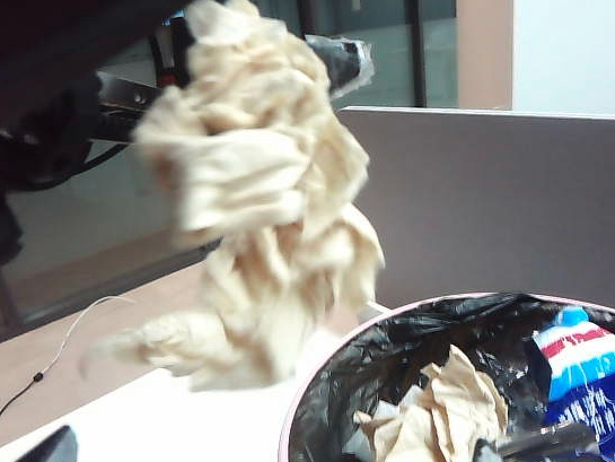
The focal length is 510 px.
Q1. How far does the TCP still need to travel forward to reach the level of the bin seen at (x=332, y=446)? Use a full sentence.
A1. Projected onto the approach axis, the distance from the fingertips to the bin seen at (x=332, y=446) comes to 119 millimetres.

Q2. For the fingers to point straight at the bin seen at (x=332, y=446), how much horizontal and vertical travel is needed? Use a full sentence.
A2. To line the gripper up with the bin seen at (x=332, y=446), it should move 12 millimetres right and 160 millimetres down.

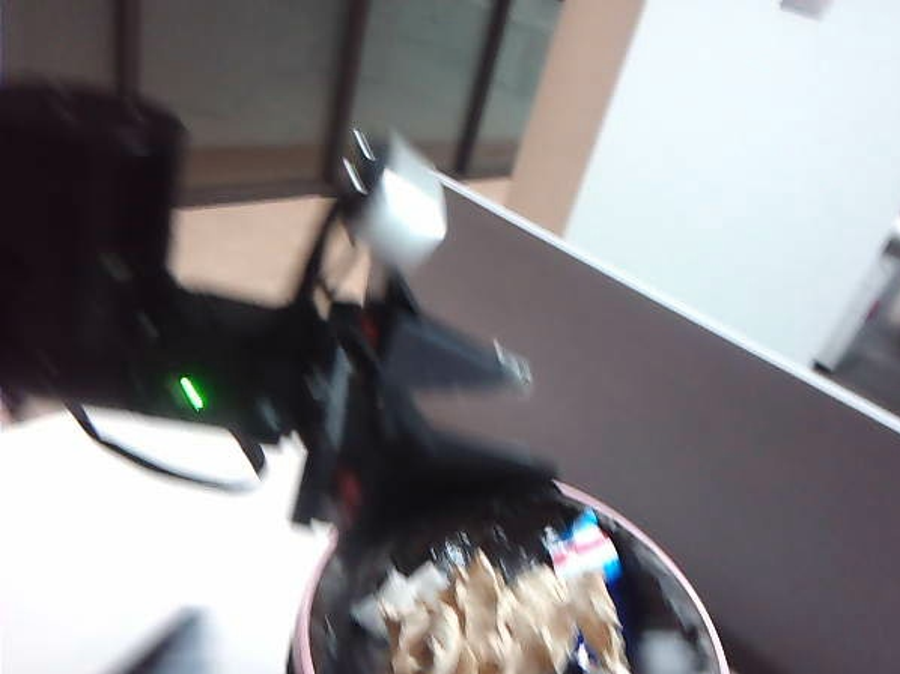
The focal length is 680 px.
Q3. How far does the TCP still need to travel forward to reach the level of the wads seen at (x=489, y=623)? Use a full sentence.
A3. Projected onto the approach axis, the distance from the fingertips to the wads seen at (x=489, y=623) comes to 176 millimetres.

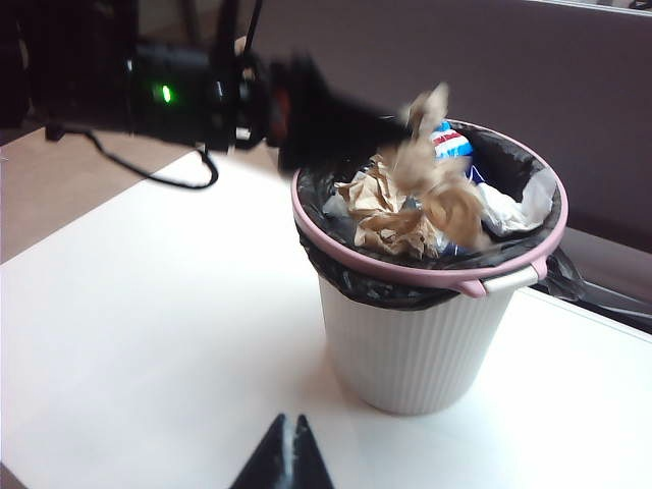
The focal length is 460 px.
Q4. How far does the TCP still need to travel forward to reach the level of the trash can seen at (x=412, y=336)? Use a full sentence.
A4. Projected onto the approach axis, the distance from the fingertips to the trash can seen at (x=412, y=336) comes to 246 millimetres.

